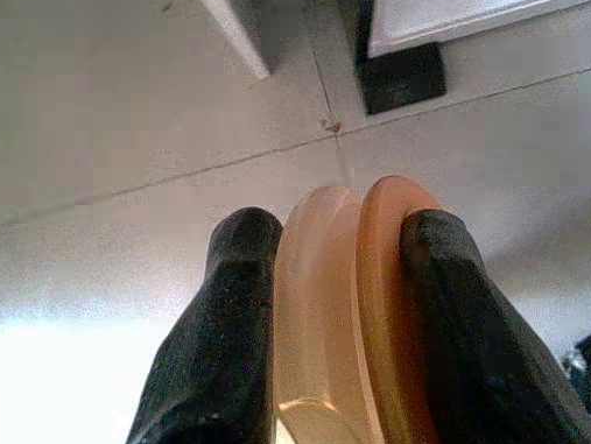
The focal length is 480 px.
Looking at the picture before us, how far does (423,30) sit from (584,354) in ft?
1.488

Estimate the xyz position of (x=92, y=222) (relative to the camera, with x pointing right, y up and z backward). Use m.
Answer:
(-0.275, 0.000, -0.650)

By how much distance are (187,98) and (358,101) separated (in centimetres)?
22.7

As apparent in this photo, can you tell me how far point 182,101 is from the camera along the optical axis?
62.9cm

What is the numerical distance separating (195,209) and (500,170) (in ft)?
1.321

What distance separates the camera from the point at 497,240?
0.609 metres

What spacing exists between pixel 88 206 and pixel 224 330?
2.117 ft

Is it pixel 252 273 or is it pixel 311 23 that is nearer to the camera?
pixel 252 273

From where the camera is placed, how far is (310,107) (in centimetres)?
61.7

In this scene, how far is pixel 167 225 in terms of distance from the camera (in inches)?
25.22

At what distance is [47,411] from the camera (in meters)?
0.676

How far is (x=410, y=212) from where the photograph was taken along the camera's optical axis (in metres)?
0.101

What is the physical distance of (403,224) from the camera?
0.313ft

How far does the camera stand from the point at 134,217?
2.112 ft

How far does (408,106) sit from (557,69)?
7.73 inches

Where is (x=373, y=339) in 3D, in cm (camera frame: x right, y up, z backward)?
(1.2, -1.8, -7.3)

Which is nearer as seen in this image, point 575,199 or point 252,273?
point 252,273

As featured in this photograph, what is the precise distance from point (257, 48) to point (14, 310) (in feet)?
1.605

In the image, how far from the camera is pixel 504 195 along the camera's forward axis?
1.989ft

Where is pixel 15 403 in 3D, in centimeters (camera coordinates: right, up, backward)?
(-39.1, -25.5, -67.8)
